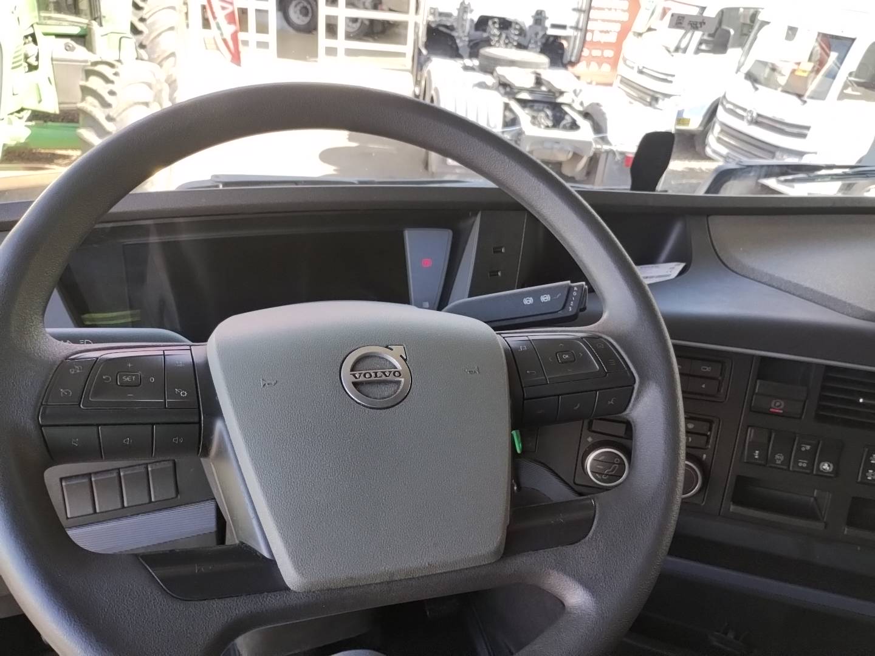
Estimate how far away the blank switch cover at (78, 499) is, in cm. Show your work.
Endpoints: (75, 476), (81, 516)
Physical size ~ 3.6 cm
Apparent size = sqrt((81 - 75)**2 + (516 - 476)**2) = 40 px
Focal length ~ 710 px
Depth = focal length * physical size / apparent size = 710 * 3.6 / 40 = 63.9 cm
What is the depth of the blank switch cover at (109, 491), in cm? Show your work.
Endpoints: (104, 471), (109, 511)
Physical size ~ 3.5 cm
Apparent size = sqrt((109 - 104)**2 + (511 - 471)**2) = 40 px
Depth = focal length * physical size / apparent size = 710 * 3.5 / 40 = 62.1 cm
